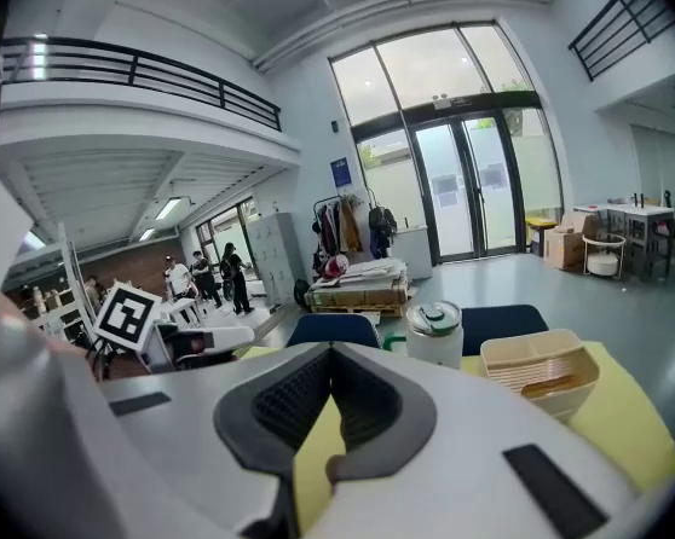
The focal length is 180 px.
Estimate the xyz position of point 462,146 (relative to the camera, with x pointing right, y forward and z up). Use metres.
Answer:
(2.074, 2.294, 1.979)

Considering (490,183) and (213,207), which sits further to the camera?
(213,207)

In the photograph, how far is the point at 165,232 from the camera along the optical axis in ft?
15.659

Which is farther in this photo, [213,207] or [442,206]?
[213,207]

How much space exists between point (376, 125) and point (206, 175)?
130.42 inches

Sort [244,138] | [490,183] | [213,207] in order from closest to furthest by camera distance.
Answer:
1. [244,138]
2. [490,183]
3. [213,207]

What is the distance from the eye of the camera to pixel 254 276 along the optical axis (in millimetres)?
5034

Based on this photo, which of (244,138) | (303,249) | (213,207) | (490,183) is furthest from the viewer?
(213,207)

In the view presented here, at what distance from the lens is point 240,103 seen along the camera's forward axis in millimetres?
2129

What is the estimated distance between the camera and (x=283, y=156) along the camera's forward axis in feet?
8.889

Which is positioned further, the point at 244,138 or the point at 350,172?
the point at 350,172

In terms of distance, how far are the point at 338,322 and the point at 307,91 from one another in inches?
162.52

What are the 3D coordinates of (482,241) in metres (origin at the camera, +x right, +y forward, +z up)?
(2.482, 2.656, 0.454)

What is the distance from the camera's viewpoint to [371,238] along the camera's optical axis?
2757 mm

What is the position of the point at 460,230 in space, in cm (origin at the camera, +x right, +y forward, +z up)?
(211.3, 276.9, 65.0)

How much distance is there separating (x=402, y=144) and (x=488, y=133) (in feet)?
4.936

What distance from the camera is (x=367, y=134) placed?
2.779 metres

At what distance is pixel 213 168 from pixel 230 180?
0.848 meters

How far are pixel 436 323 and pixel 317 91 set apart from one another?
4140mm

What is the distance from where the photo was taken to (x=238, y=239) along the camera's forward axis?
470.9 cm

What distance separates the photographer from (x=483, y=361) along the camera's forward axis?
0.269 meters

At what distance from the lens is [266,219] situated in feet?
10.816

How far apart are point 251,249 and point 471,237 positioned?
4930mm
